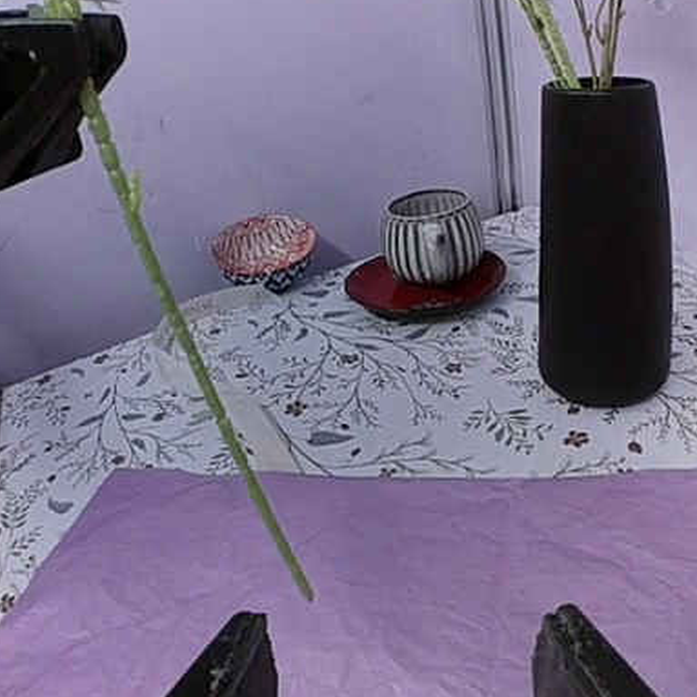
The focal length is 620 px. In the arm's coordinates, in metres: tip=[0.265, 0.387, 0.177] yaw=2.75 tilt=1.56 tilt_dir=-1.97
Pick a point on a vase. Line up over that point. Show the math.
Vase: at (606, 241)
Where the gripper would land: below the image
Error right in the image ≈ 0.124 m
Error up in the image ≈ 0.278 m
Image right, in the arm's axes = (cos(yaw), sin(yaw)) = (cos(2.75), sin(2.75)) = (-0.924, 0.382)
Image up, in the arm's axes = (-sin(yaw), cos(yaw)) = (-0.382, -0.924)
Move = error right × image right + error up × image up = 0.124 × (-0.924, 0.382) + 0.278 × (-0.382, -0.924) = (-0.221, -0.210) m
New position = tip + move = (0.265, 0.387) + (-0.221, -0.210) = (0.044, 0.177) m
Length of the move = √((-0.221)² + (-0.210)²) = 0.305 m
Lined up to begin with (within 0.02 m)? 0.305 ≥ 0.02, so no
